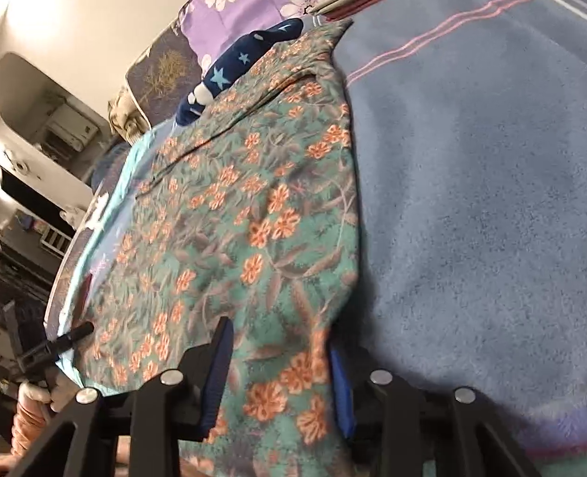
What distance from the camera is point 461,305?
86mm

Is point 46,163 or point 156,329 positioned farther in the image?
point 46,163

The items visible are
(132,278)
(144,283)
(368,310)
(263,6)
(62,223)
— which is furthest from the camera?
(62,223)

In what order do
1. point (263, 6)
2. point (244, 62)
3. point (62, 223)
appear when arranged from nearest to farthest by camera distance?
point (244, 62), point (263, 6), point (62, 223)

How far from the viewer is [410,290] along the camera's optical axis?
0.336 feet

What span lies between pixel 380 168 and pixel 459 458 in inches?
5.28

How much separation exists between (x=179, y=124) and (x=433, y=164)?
2.538 feet

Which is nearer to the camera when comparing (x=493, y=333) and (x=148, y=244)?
(x=493, y=333)

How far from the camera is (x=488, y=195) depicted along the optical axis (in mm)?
97

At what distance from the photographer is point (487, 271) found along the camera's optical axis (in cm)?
8.6

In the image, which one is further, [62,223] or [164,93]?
[62,223]

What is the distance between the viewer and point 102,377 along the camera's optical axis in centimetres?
22.0

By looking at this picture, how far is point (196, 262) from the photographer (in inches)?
8.06

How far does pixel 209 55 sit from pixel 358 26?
3.790ft

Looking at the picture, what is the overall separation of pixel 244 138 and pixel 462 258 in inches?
10.23

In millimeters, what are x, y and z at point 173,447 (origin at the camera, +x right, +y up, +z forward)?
(-28, -49, 50)

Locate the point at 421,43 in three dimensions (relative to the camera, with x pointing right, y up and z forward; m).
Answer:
(0.111, 0.164, 0.183)

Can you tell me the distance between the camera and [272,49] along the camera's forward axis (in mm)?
426

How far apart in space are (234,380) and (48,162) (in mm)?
3688

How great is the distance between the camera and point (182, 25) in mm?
1097

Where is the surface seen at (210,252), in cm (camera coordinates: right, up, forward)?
(-6.0, -1.0, 20.2)

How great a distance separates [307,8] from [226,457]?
1.268 m

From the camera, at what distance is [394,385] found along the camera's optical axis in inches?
2.86
